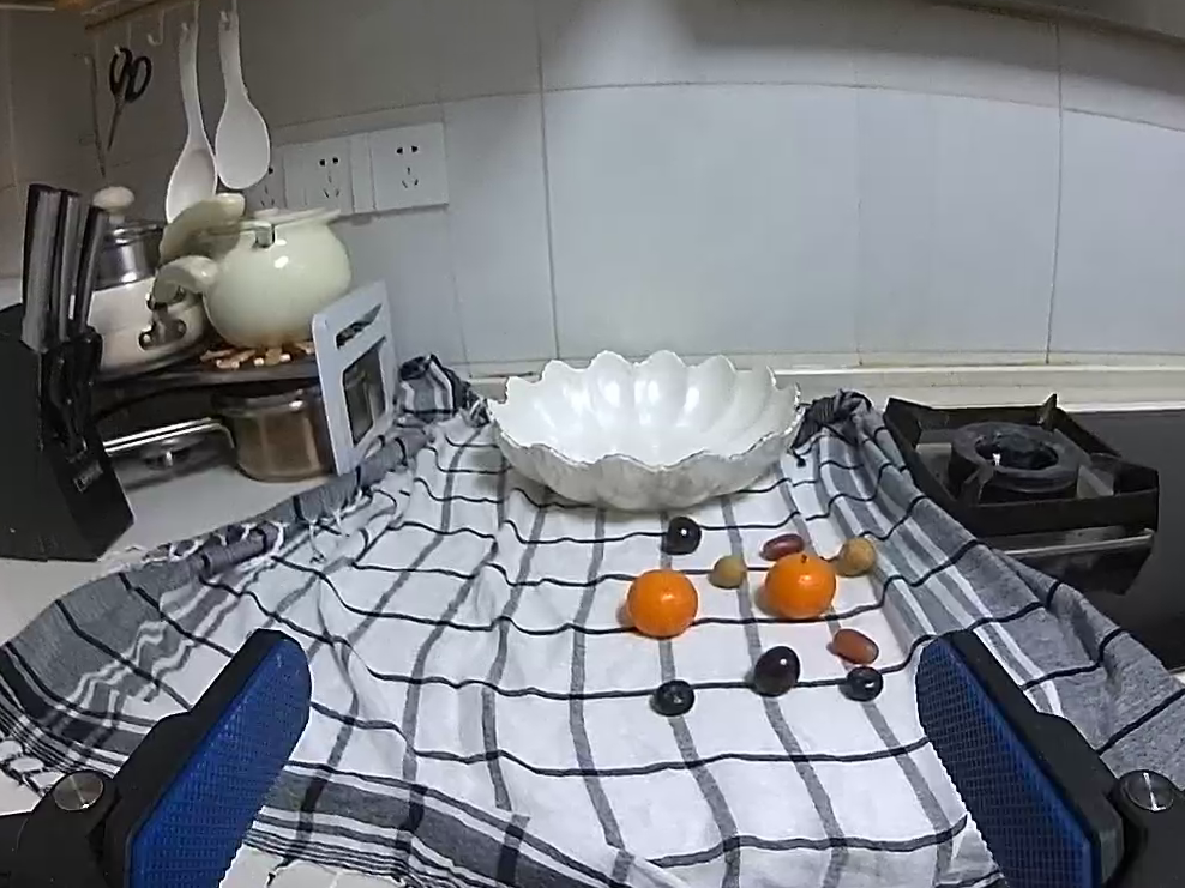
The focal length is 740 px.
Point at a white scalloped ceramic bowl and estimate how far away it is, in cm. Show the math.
Position in the image: (618, 435)
Edge pixels: (497, 433), (793, 428)
Apparent size = sqrt((793 - 497)**2 + (433 - 428)**2) = 296 px
Physical size ~ 27.0 cm
Distance from the camera = focal length * physical size / apparent size = 740 * 27.0 / 296 = 67.5 cm
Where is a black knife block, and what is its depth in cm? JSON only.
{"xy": [44, 495], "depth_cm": 50.9}
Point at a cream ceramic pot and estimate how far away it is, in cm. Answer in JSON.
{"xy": [264, 272], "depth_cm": 63.3}
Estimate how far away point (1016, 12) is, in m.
0.643
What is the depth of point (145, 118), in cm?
63.7
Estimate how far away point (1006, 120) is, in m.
0.693
